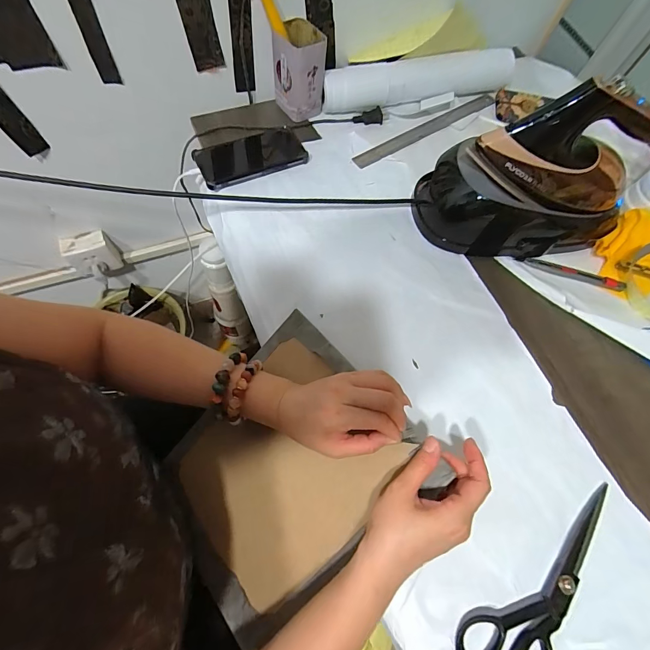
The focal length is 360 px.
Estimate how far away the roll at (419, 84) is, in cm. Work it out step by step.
Edges: (324, 93), (514, 68)
True size across the view ≈ 33.5 cm
Size in pixels = √((514 − 324)² + (93 − 68)²) = 192 px
Distance from the camera = focal length × true size ÷ size in pixels = 360 × 33.5 ÷ 192 = 62.8 cm
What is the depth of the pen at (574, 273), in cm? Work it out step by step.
Edges: (524, 260), (625, 288)
True size across the view ≈ 15.2 cm
Size in pixels = √((625 − 524)² + (288 − 260)²) = 105 px
Distance from the camera = focal length × true size ÷ size in pixels = 360 × 15.2 ÷ 105 = 52.1 cm
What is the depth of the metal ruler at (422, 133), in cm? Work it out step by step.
Edges: (355, 164), (493, 97)
True size across the view ≈ 27.2 cm
Size in pixels = √((493 − 355)² + (164 − 97)²) = 153 px
Distance from the camera = focal length × true size ÷ size in pixels = 360 × 27.2 ÷ 153 = 64.0 cm
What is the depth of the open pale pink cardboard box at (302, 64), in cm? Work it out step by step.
Edges: (297, 18), (303, 121)
True size across the view ≈ 17.1 cm
Size in pixels = √((303 − 297)² + (121 − 18)²) = 103 px
Distance from the camera = focal length × true size ÷ size in pixels = 360 × 17.1 ÷ 103 = 59.8 cm
